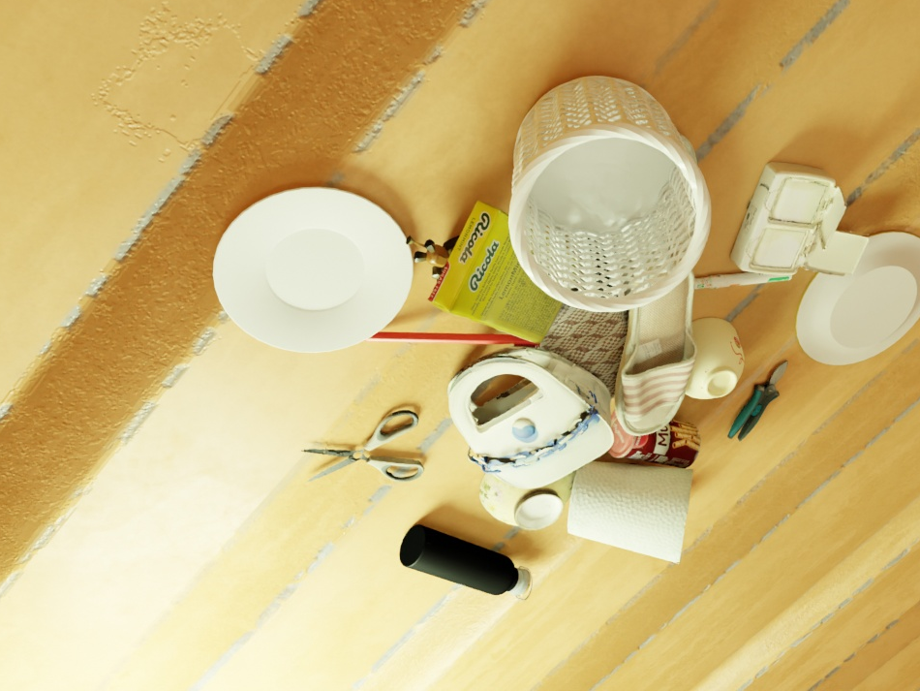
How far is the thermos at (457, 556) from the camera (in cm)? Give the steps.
Opposite edges: (402, 541), (530, 588)
True size parallel to the image plane ≈ 20.2 cm
Apparent size = √((530 - 402)² + (588 - 541)²) = 136 px
Focal length ≈ 890 px
Depth = focal length · true size / apparent size = 890 · 20.2 / 136 = 132.2 cm
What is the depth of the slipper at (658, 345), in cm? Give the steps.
Opposite edges: (686, 276), (657, 431)
True size parallel to the image plane ≈ 19.8 cm
Apparent size = √((686 - 657)² + (431 - 276)²) = 158 px
Depth = focal length · true size / apparent size = 890 · 19.8 / 158 = 111.5 cm
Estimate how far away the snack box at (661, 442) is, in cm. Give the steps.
Opposite edges: (614, 436), (700, 446)
True size parallel to the image plane ≈ 12.3 cm
Apparent size = √((700 - 614)² + (446 - 436)²) = 87 px
Depth = focal length · true size / apparent size = 890 · 12.3 / 87 = 125.8 cm
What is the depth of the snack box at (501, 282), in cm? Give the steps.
Opposite edges: (449, 254), (562, 306)
True size parallel to the image plane ≈ 14.0 cm
Apparent size = √((562 - 449)² + (306 - 254)²) = 124 px
Depth = focal length · true size / apparent size = 890 · 14.0 / 124 = 100.5 cm
